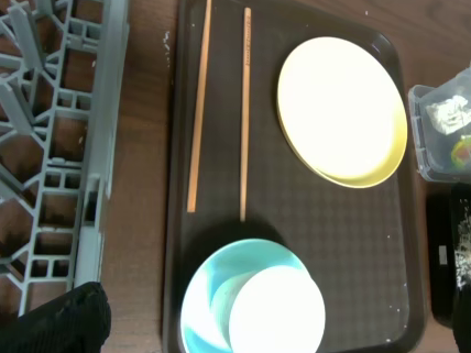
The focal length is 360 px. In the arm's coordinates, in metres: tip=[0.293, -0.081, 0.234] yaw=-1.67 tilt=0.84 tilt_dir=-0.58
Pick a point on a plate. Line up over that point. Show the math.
Plate: pixel (339, 100)
Going straight down, the gripper lands at: (144, 283)
Offset right in the image ≈ 0.204 m
Offset up in the image ≈ 0.214 m
Image right, in the arm's axes = (cos(yaw), sin(yaw)) = (cos(-1.67), sin(-1.67)) = (-0.099, -0.995)
Image up, in the arm's axes = (-sin(yaw), cos(yaw)) = (0.995, -0.099)
Move = offset right × image right + offset up × image up = 0.204 × (-0.099, -0.995) + 0.214 × (0.995, -0.099) = (0.193, -0.224) m
Goal = tip + move = (0.293, -0.081) + (0.193, -0.224) = (0.486, -0.305) m
Length of the move = √(0.193² + (-0.224)²) = 0.296 m
Lined up before the move (within 0.02 m)? 0.296 ≥ 0.02, so no
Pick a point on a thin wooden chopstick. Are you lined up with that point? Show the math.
Thin wooden chopstick: pixel (207, 12)
Going straight down, the gripper lands at: (144, 283)
Offset right in the image ≈ 0.034 m
Offset up in the image ≈ 0.277 m
Image right, in the arm's axes = (cos(yaw), sin(yaw)) = (cos(-1.67), sin(-1.67)) = (-0.099, -0.995)
Image up, in the arm's axes = (-sin(yaw), cos(yaw)) = (0.995, -0.099)
Move = offset right × image right + offset up × image up = 0.034 × (-0.099, -0.995) + 0.277 × (0.995, -0.099) = (0.272, -0.061) m
Goal = tip + move = (0.293, -0.081) + (0.272, -0.061) = (0.565, -0.142) m
Length of the move = √(0.272² + (-0.061)²) = 0.279 m
Lined up (within 0.02 m)? 0.279 ≥ 0.02, so no
